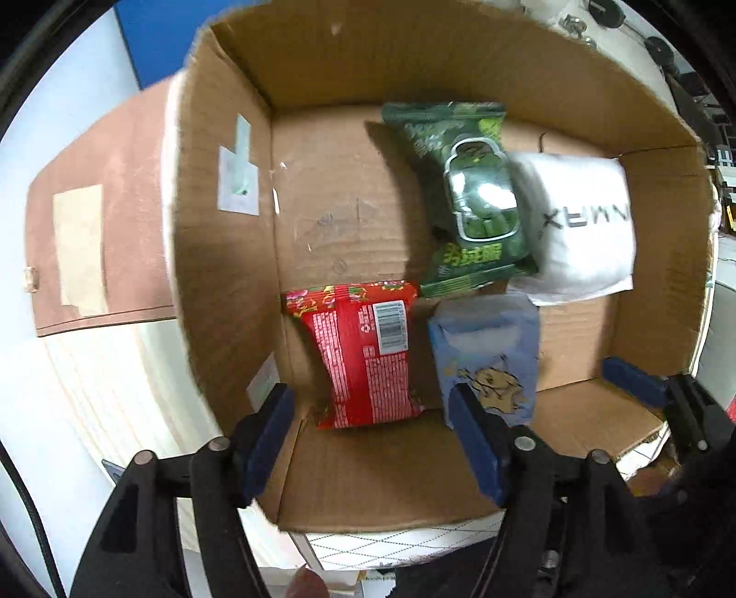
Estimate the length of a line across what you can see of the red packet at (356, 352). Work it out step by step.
Real size: about 9.3 cm
Edge pixels: (350, 283), (363, 426)
Apparent size = sqrt((363 - 350)^2 + (426 - 283)^2) = 144 px
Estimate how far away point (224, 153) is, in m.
0.097
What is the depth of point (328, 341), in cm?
15.8
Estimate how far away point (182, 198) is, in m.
0.077
